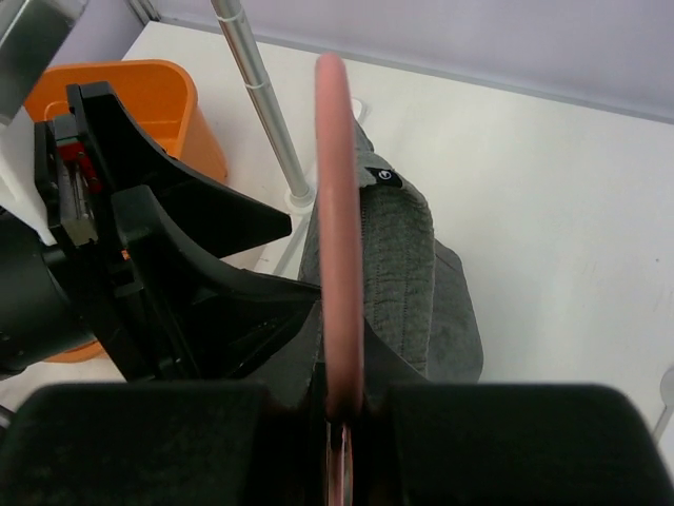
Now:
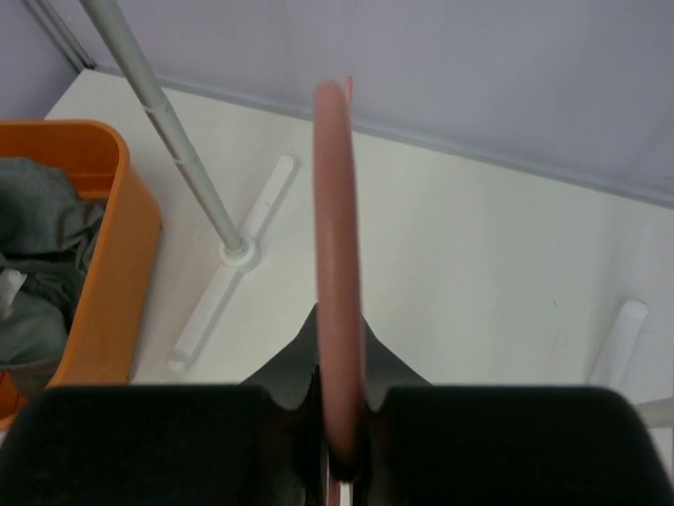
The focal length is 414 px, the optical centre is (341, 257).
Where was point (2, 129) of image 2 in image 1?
[77, 73]
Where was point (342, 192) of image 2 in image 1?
moved
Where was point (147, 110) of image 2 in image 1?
[224, 21]
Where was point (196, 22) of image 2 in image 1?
out of view
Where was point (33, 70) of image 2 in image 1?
[103, 22]
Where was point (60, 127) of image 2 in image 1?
[130, 68]
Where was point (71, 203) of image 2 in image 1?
hidden
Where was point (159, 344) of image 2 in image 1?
hidden
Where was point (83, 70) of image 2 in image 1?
[149, 22]
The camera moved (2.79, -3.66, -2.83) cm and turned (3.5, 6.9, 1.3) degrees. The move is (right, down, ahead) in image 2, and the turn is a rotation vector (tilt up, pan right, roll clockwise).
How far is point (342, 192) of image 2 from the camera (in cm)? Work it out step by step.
In image 1: it moved, so can't triangulate
Depth by eye ≈ 7.4 cm
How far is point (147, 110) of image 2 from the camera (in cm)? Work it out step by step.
In image 1: (224, 21)
Lens distortion: small
Without the rotation = (224, 21) rotated by (-3.5, -6.9, -1.3) degrees = (168, 48)
Disparity in y = 48 − 110 = -62 px
Pixels from centre = 48 − 257 = -209 px
Depth = (focal length × move down − pixels from centre × move ahead) / disparity = (414 × (-3.66) − (-209) × (-2.83)) / (-62) = (-1515.24 − 591.47) / (-62) = -2106.71 / (-62) = 34.0 cm
